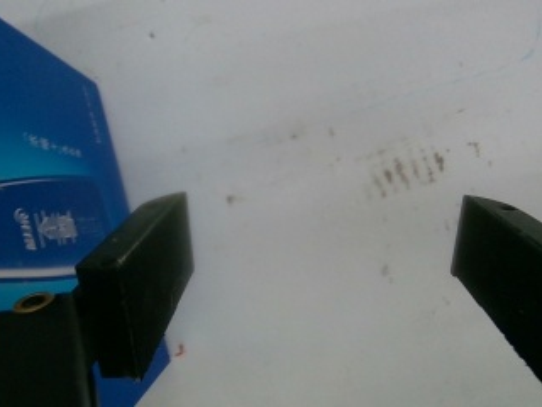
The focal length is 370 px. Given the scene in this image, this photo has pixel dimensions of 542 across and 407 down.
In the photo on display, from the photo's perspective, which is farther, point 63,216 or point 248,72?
point 248,72

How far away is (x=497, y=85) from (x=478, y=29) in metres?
0.050

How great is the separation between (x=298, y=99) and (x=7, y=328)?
0.278 metres

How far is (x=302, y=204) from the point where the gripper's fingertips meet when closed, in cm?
19.7

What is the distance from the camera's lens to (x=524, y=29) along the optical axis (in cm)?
30.1

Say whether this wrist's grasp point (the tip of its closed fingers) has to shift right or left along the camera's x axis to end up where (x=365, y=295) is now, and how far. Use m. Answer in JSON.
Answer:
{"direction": "right", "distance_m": 0.065}

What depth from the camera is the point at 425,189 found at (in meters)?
0.305

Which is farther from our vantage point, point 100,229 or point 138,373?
point 100,229

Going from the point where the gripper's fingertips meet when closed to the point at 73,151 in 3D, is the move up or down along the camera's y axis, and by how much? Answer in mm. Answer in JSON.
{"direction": "up", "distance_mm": 41}

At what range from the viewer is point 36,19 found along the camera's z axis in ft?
1.040

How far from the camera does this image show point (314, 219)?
0.309 m

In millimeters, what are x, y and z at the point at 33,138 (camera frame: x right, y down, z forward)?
(-132, -36, 208)

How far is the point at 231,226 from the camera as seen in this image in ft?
1.019

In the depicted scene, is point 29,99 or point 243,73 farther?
point 243,73

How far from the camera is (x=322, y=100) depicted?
30.8 cm

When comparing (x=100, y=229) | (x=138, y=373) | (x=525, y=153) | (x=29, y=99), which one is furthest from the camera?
(x=525, y=153)

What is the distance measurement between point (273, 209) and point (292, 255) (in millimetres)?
42

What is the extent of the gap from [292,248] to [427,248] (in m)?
0.115

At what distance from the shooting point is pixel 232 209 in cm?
31.1

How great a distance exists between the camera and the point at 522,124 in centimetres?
30.0

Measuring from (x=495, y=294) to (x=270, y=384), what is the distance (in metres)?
0.265

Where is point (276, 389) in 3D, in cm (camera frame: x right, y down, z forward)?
(0.5, 15.7, 31.0)

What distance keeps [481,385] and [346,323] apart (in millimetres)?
128

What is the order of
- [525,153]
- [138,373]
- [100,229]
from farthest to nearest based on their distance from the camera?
[525,153]
[100,229]
[138,373]

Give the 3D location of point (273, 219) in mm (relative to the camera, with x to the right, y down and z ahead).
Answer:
(2, 14, 310)

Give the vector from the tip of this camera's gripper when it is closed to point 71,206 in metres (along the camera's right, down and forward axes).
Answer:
(-0.137, -0.005, 0.117)

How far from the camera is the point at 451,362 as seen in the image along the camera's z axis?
305mm
